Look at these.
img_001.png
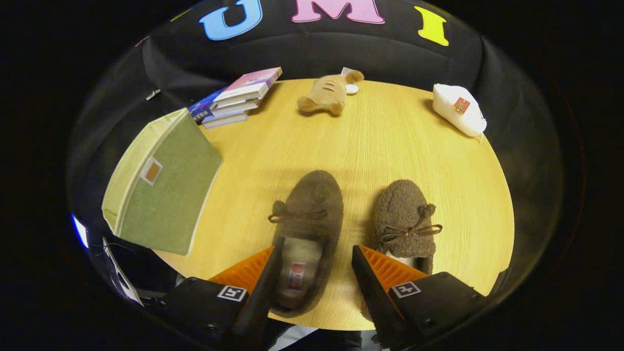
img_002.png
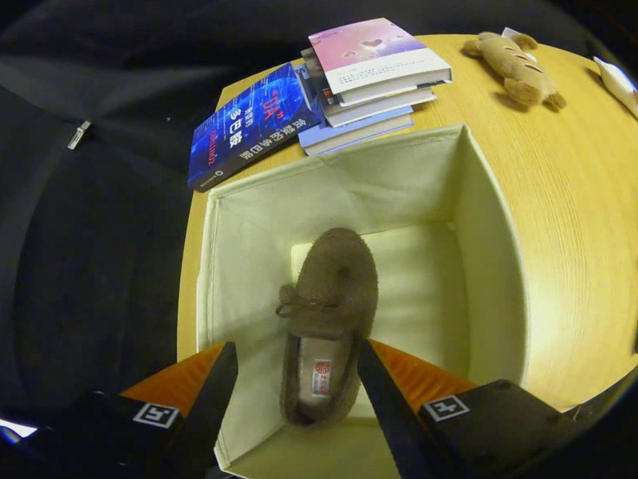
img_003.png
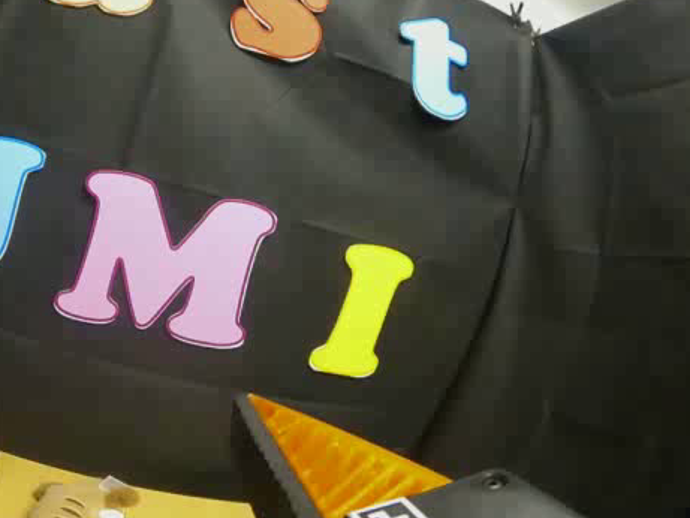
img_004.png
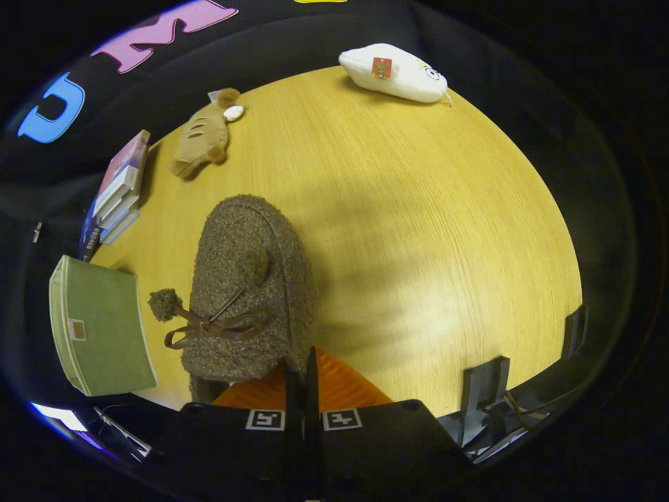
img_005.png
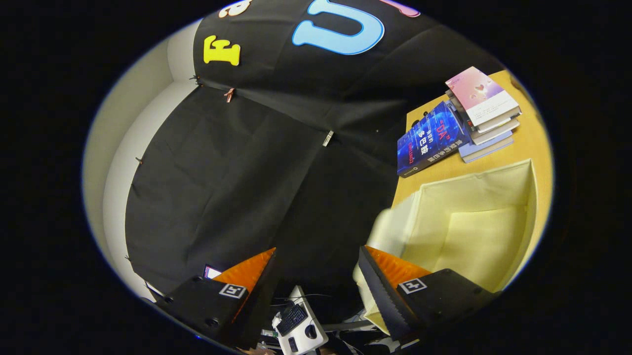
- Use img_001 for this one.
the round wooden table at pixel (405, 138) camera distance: 13.0 inches
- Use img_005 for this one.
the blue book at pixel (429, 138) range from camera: 14.3 inches
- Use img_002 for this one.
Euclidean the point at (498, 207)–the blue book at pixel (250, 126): 14.7 inches
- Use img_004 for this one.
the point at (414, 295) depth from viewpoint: 9.1 inches
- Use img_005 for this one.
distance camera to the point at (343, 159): 37.4 inches
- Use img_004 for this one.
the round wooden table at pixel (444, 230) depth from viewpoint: 9.5 inches
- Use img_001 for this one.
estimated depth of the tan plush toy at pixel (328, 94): 15.0 inches
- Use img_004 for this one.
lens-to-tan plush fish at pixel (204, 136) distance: 12.4 inches
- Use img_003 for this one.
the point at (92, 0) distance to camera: 30.0 inches
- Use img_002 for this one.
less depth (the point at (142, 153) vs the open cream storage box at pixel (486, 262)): The open cream storage box at pixel (486, 262)
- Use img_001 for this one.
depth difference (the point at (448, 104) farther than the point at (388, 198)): 3.9 inches
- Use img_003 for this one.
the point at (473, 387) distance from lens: 42.7 inches
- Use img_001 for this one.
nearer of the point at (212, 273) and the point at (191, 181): The point at (212, 273)
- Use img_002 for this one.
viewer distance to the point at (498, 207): 4.9 inches
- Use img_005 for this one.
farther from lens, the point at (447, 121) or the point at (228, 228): The point at (228, 228)
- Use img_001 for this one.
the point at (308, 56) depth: 21.2 inches
